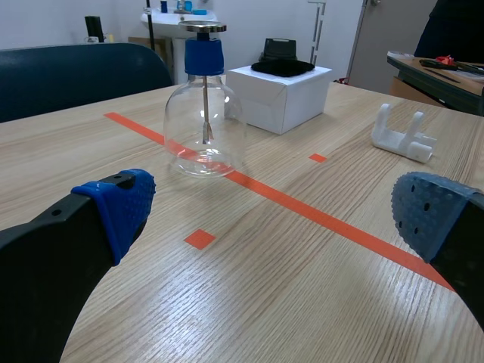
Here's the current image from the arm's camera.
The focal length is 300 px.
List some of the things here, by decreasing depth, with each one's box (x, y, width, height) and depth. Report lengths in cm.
black plastic device: [259, 39, 38, 23], 254.7 cm
white sink: [141, 8, 76, 31], 205.3 cm
wooden desk: [387, 57, 97, 59], 86.4 cm
dark blue chair: [0, 43, 172, 80], 53.0 cm
black cloth: [252, 59, 63, 18], 46.9 cm
white box: [226, 66, 105, 69], 43.6 cm
white plastic bracket: [371, 104, 65, 59], 40.5 cm
clear glass bottle: [164, 22, 82, 155], 29.7 cm
wooden desk: [0, 84, 484, 279], 22.7 cm

